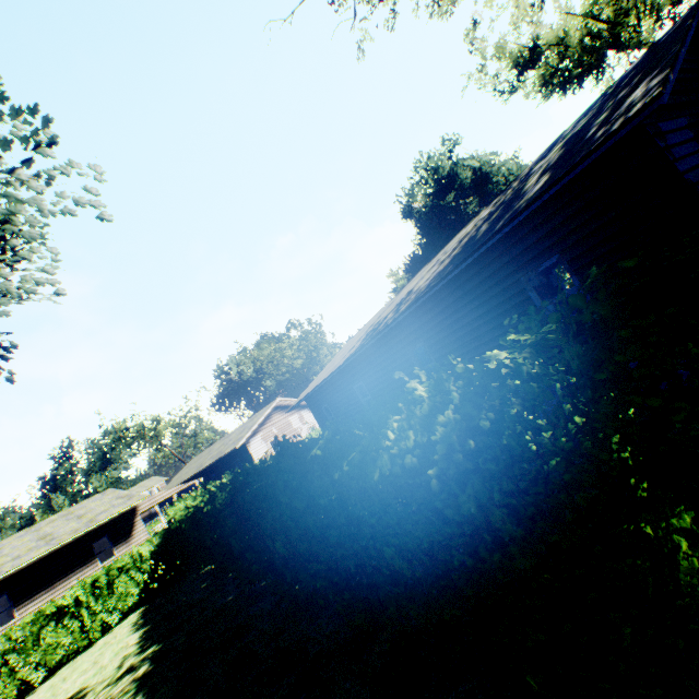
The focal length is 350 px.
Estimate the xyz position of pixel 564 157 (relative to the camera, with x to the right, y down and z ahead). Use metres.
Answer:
(3.98, -3.55, 6.48)

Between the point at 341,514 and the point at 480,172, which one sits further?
the point at 480,172

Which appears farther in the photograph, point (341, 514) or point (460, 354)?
point (460, 354)

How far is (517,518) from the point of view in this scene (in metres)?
2.54

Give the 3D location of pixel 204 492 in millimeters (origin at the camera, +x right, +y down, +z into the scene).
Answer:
(-4167, 4104, 10062)

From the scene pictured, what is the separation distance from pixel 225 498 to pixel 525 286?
8.29 metres

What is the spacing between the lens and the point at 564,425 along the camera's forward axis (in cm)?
278

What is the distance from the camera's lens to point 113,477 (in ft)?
257

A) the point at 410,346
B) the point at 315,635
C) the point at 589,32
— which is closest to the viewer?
the point at 315,635

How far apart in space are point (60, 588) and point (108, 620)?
10.7m

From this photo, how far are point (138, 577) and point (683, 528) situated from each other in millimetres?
19642

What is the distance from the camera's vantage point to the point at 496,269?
834cm

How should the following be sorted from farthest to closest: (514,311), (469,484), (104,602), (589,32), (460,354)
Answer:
(589,32) → (104,602) → (460,354) → (514,311) → (469,484)

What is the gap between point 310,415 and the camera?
122ft

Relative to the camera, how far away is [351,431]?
3.80m

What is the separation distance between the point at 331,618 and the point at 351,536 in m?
2.90

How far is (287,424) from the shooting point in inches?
1362

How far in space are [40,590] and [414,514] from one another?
27901 millimetres

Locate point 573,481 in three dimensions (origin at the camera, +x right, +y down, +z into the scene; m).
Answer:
(1.58, 0.93, 2.46)

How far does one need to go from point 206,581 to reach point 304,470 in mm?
11843

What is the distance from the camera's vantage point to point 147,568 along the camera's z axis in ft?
51.3

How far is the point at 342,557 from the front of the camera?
506cm

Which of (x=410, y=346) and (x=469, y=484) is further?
(x=410, y=346)
